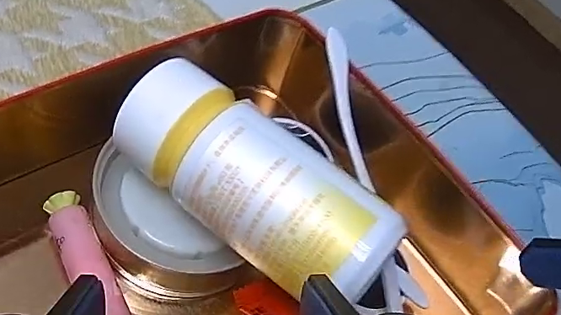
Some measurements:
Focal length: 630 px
Poking the white-and-yellow bottle @ (260, 184) so it drifts toward the round lidded jar: left or right side, as the camera sees it?
right
If the pink tube shifted slightly left in the frame, would the horizontal distance between the pink tube and the white-and-yellow bottle @ (260, 184) shrink?
no
Before grasping, the arm should get the round lidded jar into the image centre. Should the camera yaw right or left?
left
